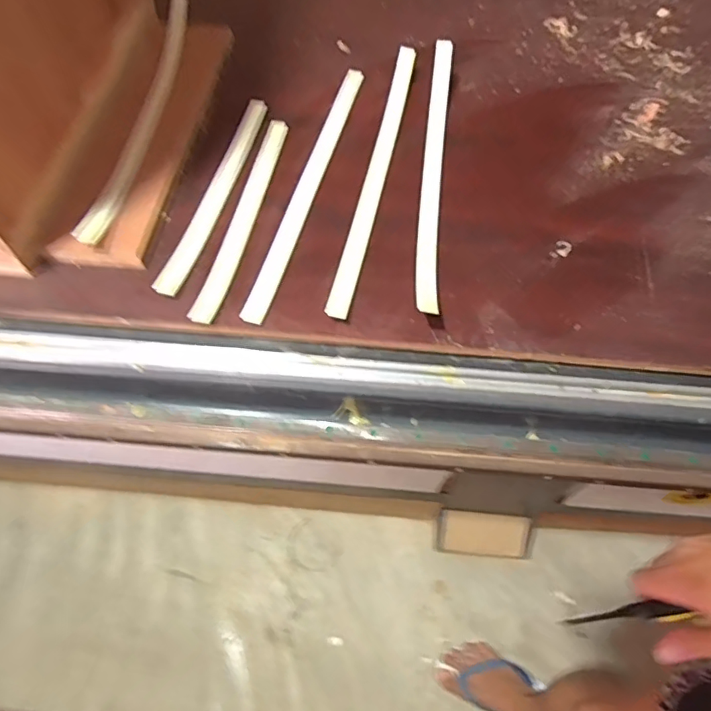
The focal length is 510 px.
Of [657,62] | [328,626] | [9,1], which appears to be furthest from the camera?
[328,626]

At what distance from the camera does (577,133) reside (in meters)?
0.825

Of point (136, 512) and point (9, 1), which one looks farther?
point (136, 512)

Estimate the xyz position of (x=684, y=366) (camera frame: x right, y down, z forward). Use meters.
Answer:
(0.407, 0.014, 0.634)

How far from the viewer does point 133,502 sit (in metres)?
1.197

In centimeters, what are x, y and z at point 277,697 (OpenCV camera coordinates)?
(-15.9, 69.8, 104.5)

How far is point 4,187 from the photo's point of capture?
1.988 feet

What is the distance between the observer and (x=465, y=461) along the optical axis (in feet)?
2.299

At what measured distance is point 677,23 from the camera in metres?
0.986

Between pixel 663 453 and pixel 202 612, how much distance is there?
94.9cm

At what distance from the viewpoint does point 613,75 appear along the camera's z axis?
90.8 centimetres

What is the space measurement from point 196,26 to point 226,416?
2.320ft

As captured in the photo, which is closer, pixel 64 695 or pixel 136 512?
pixel 64 695

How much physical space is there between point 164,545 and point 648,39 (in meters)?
1.427

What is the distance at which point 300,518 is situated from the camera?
1209mm

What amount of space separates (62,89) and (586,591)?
137.6 centimetres

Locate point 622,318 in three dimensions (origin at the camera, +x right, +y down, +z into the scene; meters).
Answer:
(0.338, -0.046, 0.648)

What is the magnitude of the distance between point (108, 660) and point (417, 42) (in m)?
1.329

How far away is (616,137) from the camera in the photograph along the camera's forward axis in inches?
32.47

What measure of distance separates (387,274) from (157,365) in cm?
32.2

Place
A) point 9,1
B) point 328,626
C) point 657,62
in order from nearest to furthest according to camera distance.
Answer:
point 9,1
point 657,62
point 328,626

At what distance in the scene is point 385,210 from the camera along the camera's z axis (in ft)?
2.436
